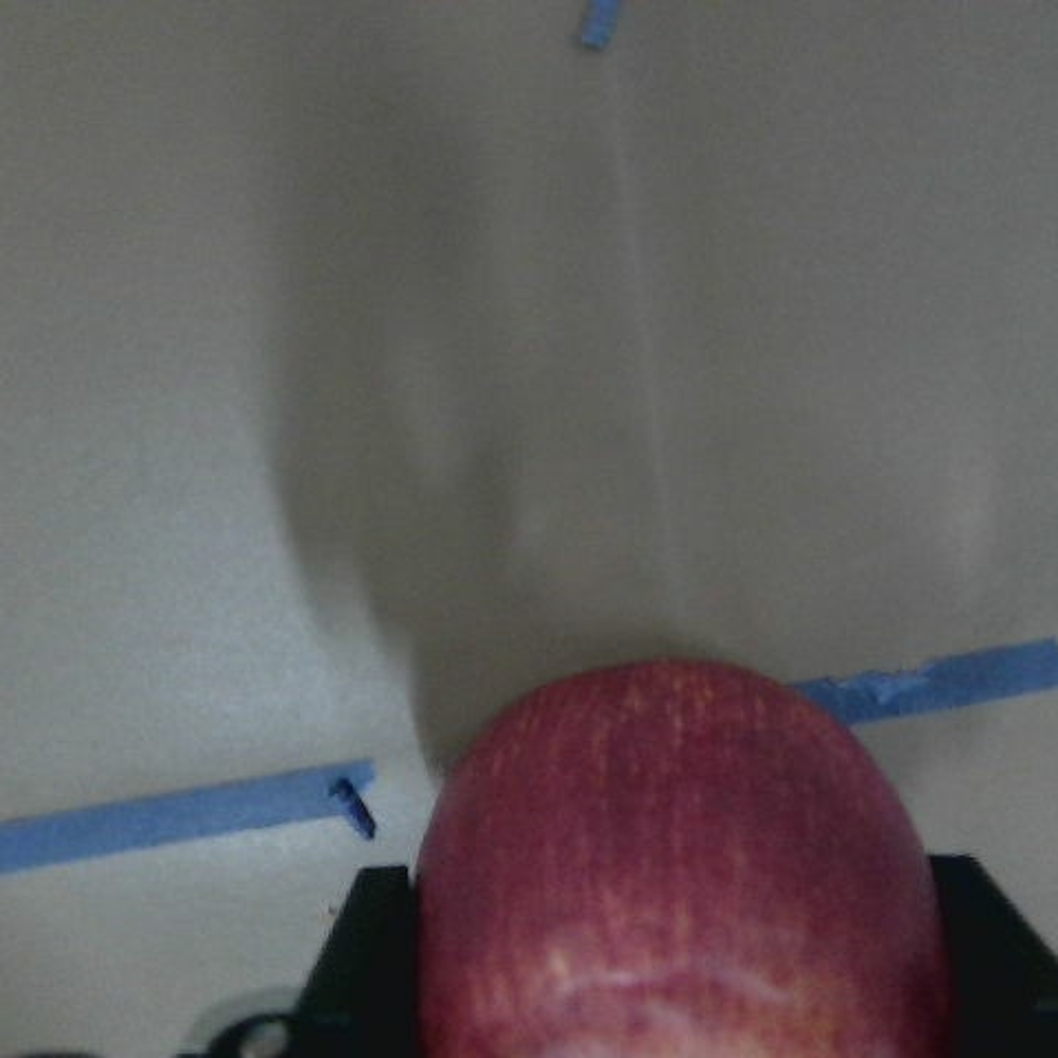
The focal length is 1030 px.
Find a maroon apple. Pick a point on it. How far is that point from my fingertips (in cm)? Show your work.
Where the fingertips would meet: pixel (661, 898), depth ~ 16.0 cm
Maroon apple: pixel (673, 865), depth ~ 11.3 cm
Forward = object depth - fingertip depth = 11.3 - 16.0 = -4.7 cm
Right of the fingertips ~ -0.2 cm
Down from the fingertips ~ -2.1 cm
Straight-line distance = sqrt(forward**2 + right**2 + down**2) = sqrt((-4.7)**2 + (-0.2)**2 + (-2.1)**2) = 5.2 cm
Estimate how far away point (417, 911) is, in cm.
13.5
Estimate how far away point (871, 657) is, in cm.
16.1
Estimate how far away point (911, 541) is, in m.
0.153
